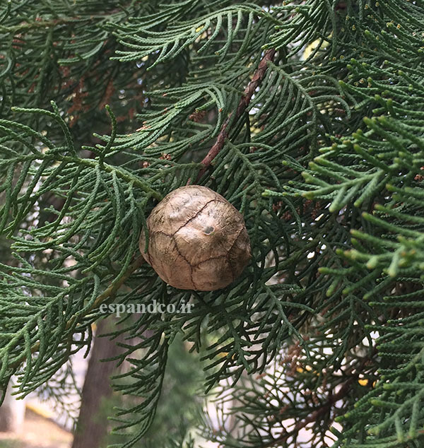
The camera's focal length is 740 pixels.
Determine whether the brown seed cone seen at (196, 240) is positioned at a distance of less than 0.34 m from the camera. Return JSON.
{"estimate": true}
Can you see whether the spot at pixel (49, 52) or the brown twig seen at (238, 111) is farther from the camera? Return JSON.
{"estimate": "spot at pixel (49, 52)"}
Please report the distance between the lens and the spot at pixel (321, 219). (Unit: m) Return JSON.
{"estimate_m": 0.238}
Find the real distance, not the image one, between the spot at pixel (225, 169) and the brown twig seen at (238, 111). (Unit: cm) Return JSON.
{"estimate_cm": 1.9}
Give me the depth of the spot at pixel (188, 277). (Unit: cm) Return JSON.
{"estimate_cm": 19.9}
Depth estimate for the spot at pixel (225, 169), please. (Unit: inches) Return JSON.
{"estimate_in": 9.1}
